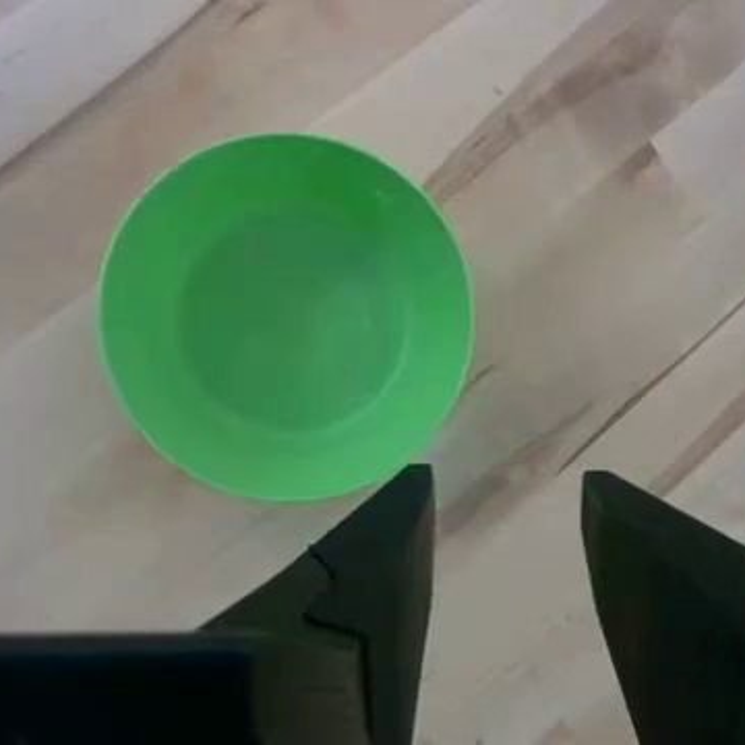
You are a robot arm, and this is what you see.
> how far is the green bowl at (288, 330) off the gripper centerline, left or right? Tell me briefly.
For the green bowl: 72 mm to the left.
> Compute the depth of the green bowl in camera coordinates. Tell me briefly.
259 mm.
